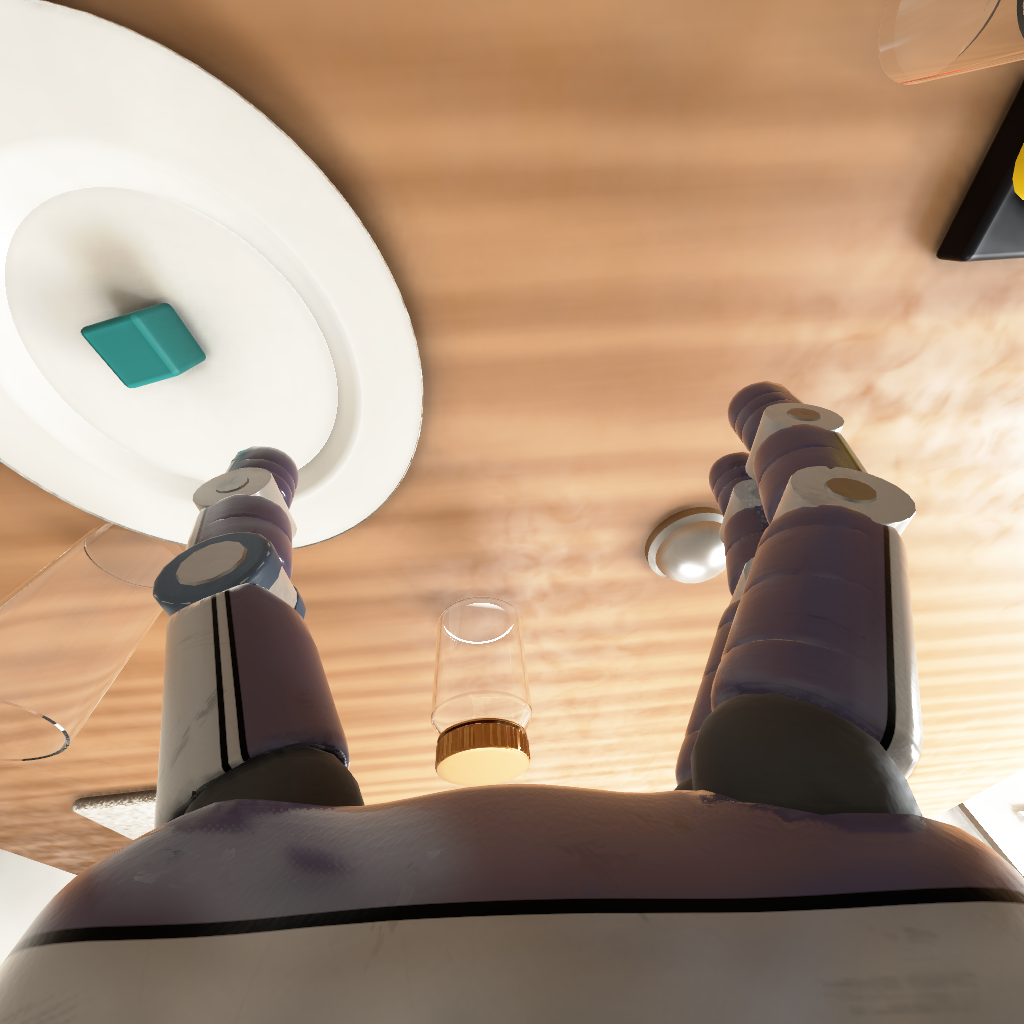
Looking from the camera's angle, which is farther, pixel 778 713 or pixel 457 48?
pixel 457 48

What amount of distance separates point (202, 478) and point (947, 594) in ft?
2.313

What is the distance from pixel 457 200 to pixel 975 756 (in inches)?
48.58

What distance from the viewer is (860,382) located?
0.273 meters

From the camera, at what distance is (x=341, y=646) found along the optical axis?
0.398 m

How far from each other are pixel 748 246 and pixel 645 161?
0.241 feet

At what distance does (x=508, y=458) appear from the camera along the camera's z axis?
285mm

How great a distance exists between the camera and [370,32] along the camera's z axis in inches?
6.36

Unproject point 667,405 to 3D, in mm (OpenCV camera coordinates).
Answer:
(105, -72, 271)

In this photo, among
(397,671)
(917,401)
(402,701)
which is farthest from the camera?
(402,701)

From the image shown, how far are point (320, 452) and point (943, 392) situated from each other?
43.3 cm

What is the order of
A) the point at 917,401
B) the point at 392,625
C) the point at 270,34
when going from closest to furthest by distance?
the point at 270,34 < the point at 917,401 < the point at 392,625

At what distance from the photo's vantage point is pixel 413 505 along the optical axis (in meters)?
0.303

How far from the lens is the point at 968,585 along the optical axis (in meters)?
0.425

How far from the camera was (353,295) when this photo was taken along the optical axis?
202 millimetres

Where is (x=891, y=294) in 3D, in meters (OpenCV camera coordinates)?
(0.227, -0.130, 0.240)

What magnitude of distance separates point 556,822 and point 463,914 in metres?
0.010

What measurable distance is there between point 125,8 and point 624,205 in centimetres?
21.3

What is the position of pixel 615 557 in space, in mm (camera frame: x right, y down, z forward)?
(92, 40, 355)

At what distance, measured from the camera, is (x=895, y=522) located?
62 millimetres

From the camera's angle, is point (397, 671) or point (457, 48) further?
point (397, 671)

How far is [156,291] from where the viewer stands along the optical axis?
0.204m
